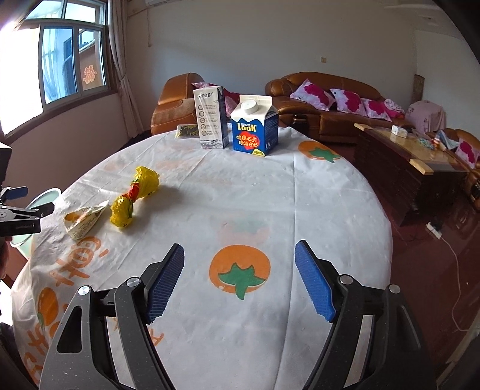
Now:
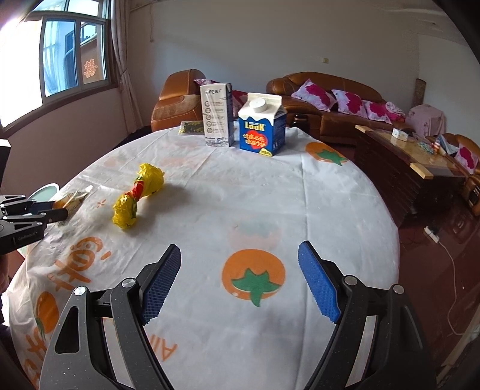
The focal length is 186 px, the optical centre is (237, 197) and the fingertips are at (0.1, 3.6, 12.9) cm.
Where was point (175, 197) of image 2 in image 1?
[169, 197]
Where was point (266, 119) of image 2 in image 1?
[257, 120]
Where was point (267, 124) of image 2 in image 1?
[259, 124]
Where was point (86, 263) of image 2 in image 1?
[85, 260]
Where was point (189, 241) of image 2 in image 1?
[181, 239]
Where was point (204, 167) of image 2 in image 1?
[198, 168]
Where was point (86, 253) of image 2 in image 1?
[85, 251]
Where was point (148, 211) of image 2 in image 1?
[144, 211]
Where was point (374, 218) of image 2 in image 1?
[365, 213]
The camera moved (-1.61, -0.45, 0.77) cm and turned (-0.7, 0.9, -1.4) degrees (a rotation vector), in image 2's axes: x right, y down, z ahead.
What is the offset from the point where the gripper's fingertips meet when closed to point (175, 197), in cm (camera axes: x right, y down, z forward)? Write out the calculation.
Same point in image 1: (169, 197)
Lens distortion: small
Without the rotation = (169, 197) rotated by (0.7, -0.9, 1.4) degrees = (166, 193)
Disparity in x = 166 − 175 = -9 px, too small to triangulate
Depth ≈ 24.4 cm
Right of the camera ≈ -8.5 cm
Down from the camera ≈ 0.0 cm
From the fingertips = (right, down, depth) − fingertips = (-8.5, 0.0, 24.4) − (0.1, 3.6, 12.9) = (-8.6, -3.6, 11.5) cm
Is that point where the fingertips would close? no
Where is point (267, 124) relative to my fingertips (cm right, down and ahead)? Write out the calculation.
Same point in image 1: (259, 124)
Lens distortion: small
Without the rotation = (259, 124) rotated by (0.7, -0.9, 1.4) degrees = (258, 122)
Disparity in x = 258 − 267 = -9 px, too small to triangulate
Depth ≈ 30.6 cm
Right of the camera ≈ 5.3 cm
Down from the camera ≈ -12.8 cm
From the fingertips = (right, down, depth) − fingertips = (5.3, -12.8, 30.6) − (0.1, 3.6, 12.9) = (5.2, -16.4, 17.7) cm
Is that point where the fingertips would close? no
